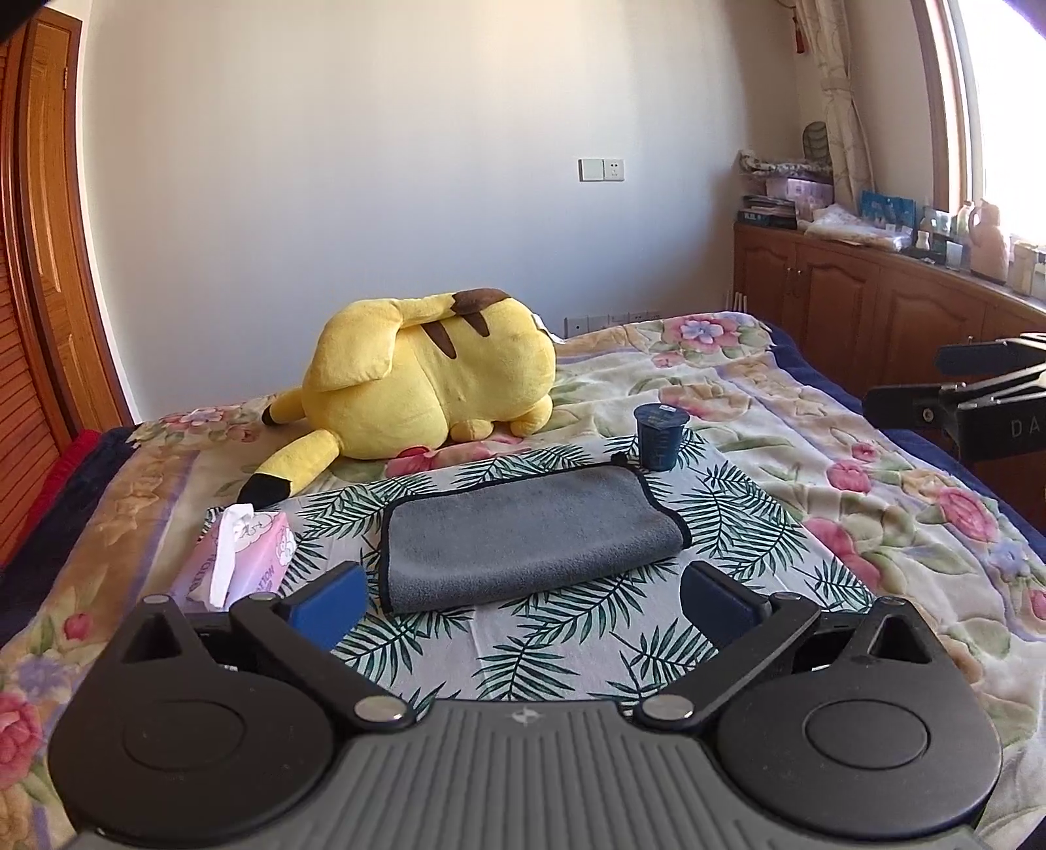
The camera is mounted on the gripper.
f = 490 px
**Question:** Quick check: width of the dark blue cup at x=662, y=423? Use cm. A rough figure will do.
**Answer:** I'd put it at 5 cm.

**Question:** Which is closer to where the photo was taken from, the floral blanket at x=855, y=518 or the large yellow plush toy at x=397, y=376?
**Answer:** Going with the floral blanket.

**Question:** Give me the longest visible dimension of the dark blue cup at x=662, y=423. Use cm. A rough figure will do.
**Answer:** Somewhere around 8 cm.

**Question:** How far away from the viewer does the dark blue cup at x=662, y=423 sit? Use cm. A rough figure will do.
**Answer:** It's roughly 56 cm from the lens.

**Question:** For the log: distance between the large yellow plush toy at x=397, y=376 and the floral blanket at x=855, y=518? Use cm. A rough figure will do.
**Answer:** Approximately 63 cm.

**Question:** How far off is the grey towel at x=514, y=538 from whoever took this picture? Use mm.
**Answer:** 470 mm, roughly.

